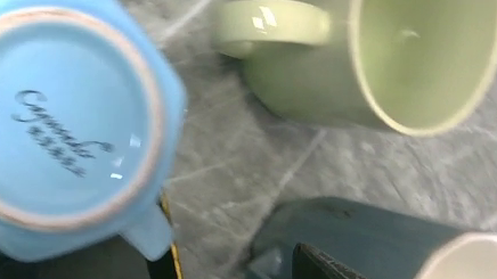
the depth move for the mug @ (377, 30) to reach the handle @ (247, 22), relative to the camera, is closer
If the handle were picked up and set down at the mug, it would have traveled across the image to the right.
